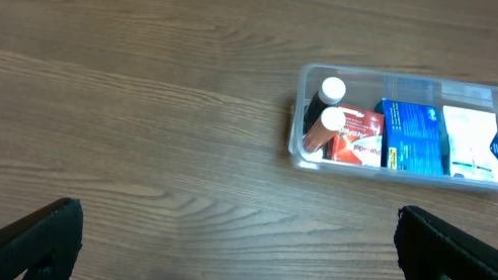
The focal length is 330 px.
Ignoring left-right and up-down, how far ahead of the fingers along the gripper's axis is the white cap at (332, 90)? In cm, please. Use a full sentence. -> To be level with the white cap at (332, 90), the gripper must still advance 29.5 cm.
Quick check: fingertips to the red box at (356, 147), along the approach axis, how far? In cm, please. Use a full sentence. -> Along the gripper's pointing direction, the red box at (356, 147) lies ahead of the fingertips by 31.6 cm.
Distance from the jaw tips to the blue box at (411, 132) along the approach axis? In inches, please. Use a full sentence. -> Ignoring sideways offset, the blue box at (411, 132) is ahead of the fingertips along the tool axis by 13.0 in.
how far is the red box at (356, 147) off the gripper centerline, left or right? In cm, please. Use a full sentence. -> Lining my fingers up with the red box at (356, 147) takes a sideways move of 16.6 cm to the right.
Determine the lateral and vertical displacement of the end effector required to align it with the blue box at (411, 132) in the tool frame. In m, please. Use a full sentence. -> The alignment correction needed for the blue box at (411, 132) in the end effector's frame is 0.248 m to the right and 0.173 m down.
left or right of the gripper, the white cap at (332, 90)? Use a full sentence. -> To line up with the white cap at (332, 90), the gripper must shift right.
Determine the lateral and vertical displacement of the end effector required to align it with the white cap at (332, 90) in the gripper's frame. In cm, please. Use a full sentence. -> Aligning the claw with the white cap at (332, 90) in the end effector's frame takes 11.4 cm to the right and 9.1 cm down.
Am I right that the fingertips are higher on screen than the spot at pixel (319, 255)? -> Yes.
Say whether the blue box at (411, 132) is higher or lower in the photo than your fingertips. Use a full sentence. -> In the photo, the blue box at (411, 132) appears higher than the fingertips.
